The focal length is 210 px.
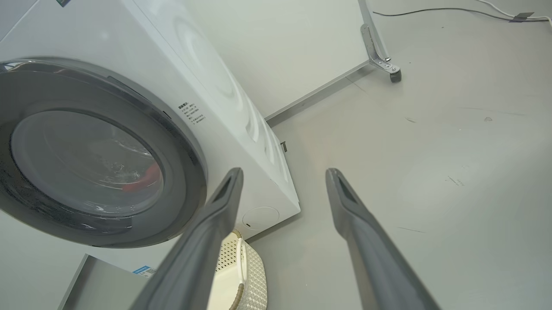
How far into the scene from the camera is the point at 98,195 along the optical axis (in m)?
0.516

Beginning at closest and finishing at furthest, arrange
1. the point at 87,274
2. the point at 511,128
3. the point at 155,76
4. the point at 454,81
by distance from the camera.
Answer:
1. the point at 155,76
2. the point at 511,128
3. the point at 454,81
4. the point at 87,274

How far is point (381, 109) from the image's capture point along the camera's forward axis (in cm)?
78.8

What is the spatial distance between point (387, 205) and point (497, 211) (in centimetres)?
20.5

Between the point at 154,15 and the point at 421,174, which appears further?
the point at 421,174

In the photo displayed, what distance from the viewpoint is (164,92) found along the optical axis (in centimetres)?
36.0

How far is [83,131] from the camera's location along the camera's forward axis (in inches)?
16.64

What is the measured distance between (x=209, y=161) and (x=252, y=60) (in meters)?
0.575

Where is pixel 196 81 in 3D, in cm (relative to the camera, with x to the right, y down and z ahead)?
(-14.4, -13.1, 38.7)

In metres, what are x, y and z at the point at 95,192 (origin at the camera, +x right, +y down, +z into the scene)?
(-0.448, 0.099, 0.518)

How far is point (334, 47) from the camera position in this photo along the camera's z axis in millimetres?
888

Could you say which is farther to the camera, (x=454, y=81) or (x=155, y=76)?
(x=454, y=81)

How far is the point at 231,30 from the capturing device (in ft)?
2.597

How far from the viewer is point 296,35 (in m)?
0.839

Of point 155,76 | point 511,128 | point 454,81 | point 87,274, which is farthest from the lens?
point 87,274

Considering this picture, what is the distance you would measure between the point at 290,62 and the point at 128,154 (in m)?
0.696

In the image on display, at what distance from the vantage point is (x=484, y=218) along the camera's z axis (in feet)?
1.328

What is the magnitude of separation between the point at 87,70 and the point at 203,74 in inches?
7.46

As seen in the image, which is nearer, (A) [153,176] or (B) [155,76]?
(B) [155,76]

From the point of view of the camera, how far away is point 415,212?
48.2cm

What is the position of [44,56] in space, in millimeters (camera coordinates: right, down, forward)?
(-344, -144, 297)

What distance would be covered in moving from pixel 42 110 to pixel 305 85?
0.861 metres

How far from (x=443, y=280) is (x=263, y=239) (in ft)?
1.419
